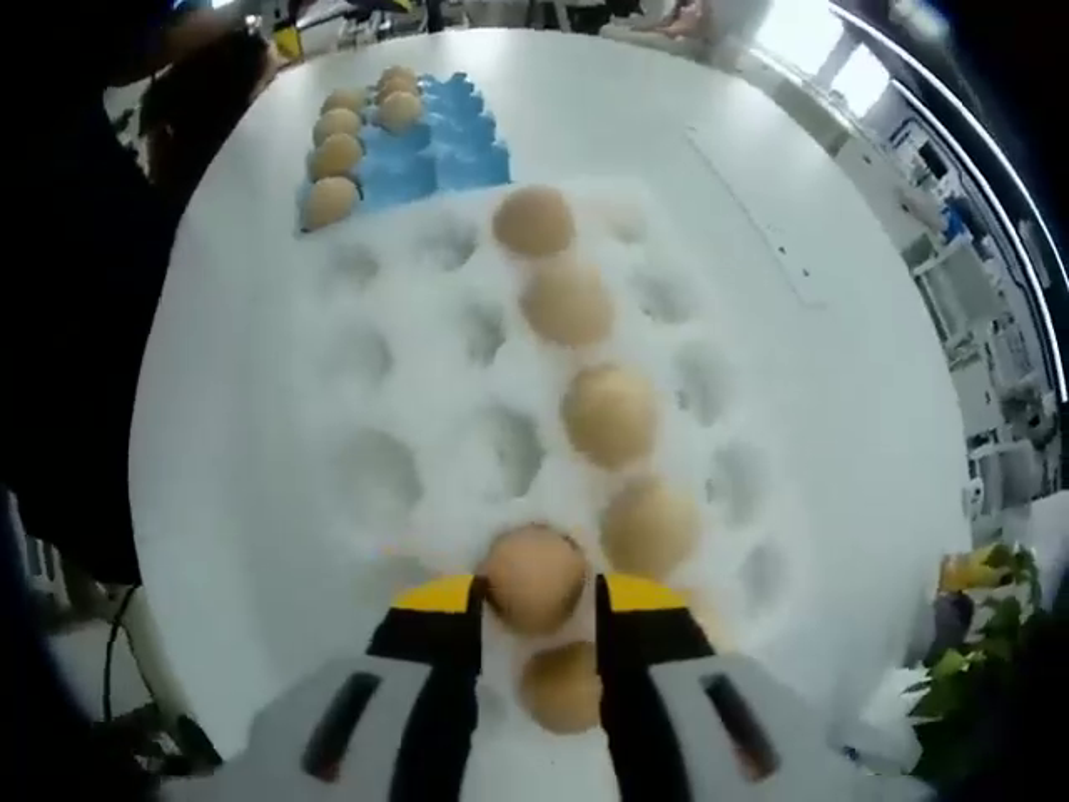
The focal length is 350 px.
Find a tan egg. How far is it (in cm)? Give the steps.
Pixel: (610, 405)
Edge pixels: (608, 365), (608, 468)
Apparent size = 468 - 365 = 103 px
True size ≈ 4.1 cm
Distance = focal length · true size / apparent size = 350 · 4.1 / 103 = 13.9 cm
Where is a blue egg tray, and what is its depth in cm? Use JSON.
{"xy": [451, 151], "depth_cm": 18.1}
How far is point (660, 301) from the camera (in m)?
0.167
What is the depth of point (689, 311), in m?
0.170
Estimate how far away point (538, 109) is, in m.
0.254
